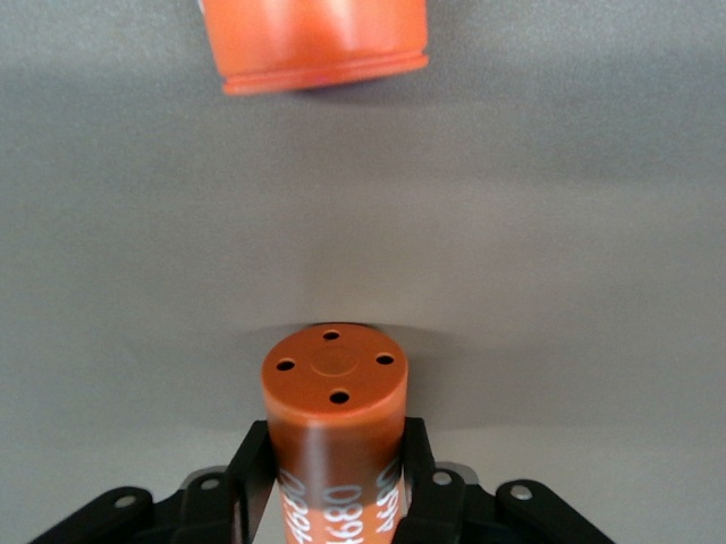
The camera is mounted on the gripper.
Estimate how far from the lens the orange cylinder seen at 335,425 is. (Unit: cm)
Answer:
About 11.7 centimetres.
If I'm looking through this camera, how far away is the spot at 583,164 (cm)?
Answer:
Estimated at 12.6 centimetres.
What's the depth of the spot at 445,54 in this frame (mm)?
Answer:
The depth is 114 millimetres.
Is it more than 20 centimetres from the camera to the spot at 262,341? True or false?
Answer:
False
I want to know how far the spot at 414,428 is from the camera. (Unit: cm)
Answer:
The depth is 14.8 centimetres.
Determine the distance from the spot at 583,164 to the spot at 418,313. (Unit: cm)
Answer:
It's about 6.8 centimetres.
